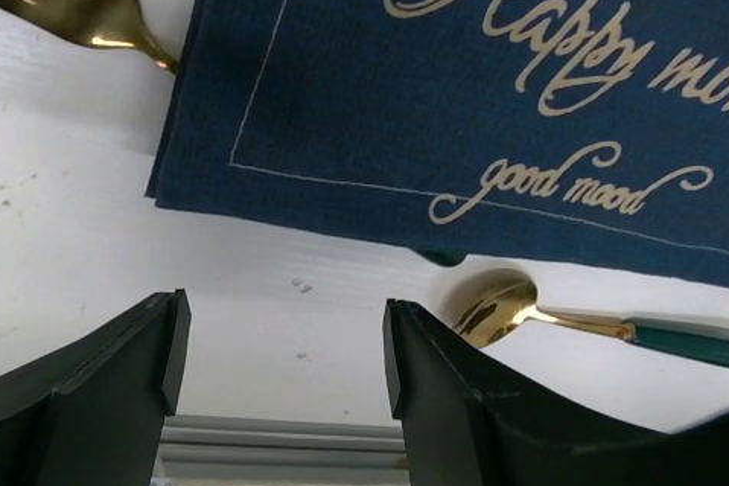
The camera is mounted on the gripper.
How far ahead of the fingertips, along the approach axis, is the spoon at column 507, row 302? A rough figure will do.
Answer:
roughly 0.06 m
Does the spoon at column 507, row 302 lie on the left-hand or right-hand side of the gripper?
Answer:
right
